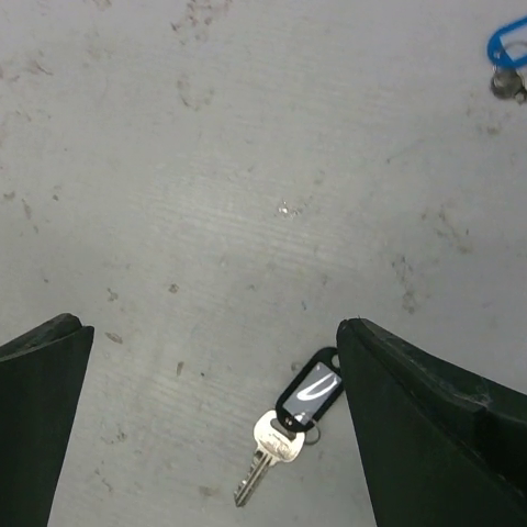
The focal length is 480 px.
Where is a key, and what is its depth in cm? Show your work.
Location: (277, 449)
Opposite edges: (233, 495), (281, 433)
Size in the image = √((281 − 233)² + (495 − 433)²) = 78 px
Actual size ≈ 4.2 cm
Depth = focal length × actual size / size in the image = 480 × 4.2 / 78 = 25.8 cm
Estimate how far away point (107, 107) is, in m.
0.284
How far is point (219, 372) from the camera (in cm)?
25.3
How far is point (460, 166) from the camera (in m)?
0.232
